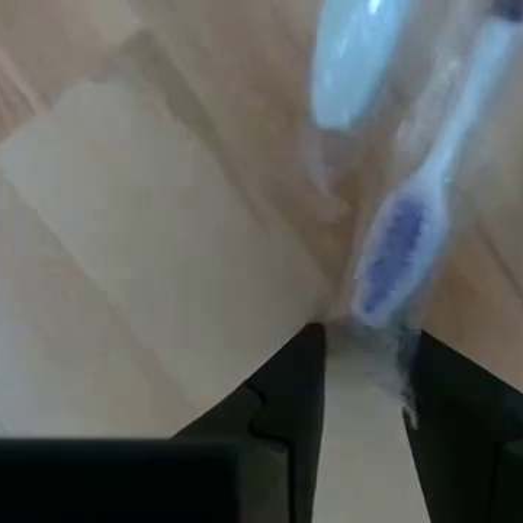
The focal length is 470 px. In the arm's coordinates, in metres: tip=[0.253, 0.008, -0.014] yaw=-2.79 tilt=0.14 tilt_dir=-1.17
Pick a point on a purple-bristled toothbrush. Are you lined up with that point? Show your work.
Purple-bristled toothbrush: pixel (411, 218)
Spot straight below the gripper: (362, 342)
Offset right in the picture: about 0.008 m
Offset up in the picture: about 0.030 m
Picture right, in the arm's axes = (cos(yaw), sin(yaw)) = (cos(-2.79), sin(-2.79)) = (-0.939, -0.344)
Picture up, in the arm's axes = (-sin(yaw), cos(yaw)) = (0.344, -0.939)
Move = offset right * picture right + offset up * picture up = 0.008 * (-0.939, -0.344) + 0.030 * (0.344, -0.939) = (0.003, -0.031) m
Goal = tip + move = (0.253, 0.008) + (0.003, -0.031) = (0.256, -0.023) m
Distance to move = sqrt(0.003^2 + (-0.031)^2) = 0.031 m
Lined up (within 0.02 m)? 0.031 >= 0.02, so no
